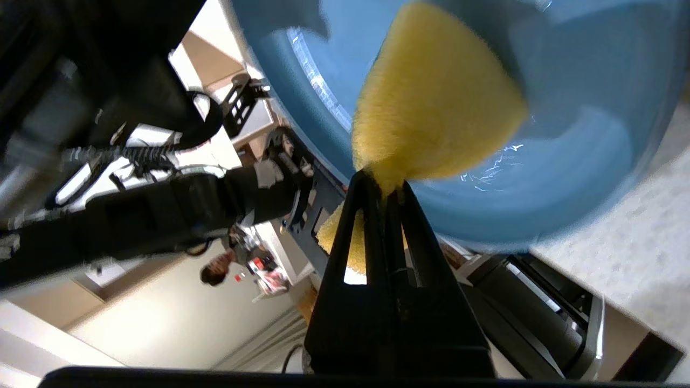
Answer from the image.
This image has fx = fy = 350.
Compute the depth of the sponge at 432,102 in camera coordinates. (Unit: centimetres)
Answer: About 11.5cm
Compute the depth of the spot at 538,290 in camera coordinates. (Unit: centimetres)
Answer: About 45.3cm
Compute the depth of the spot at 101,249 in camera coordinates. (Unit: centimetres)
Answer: About 33.0cm
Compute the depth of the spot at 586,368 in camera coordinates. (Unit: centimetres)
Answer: About 37.9cm
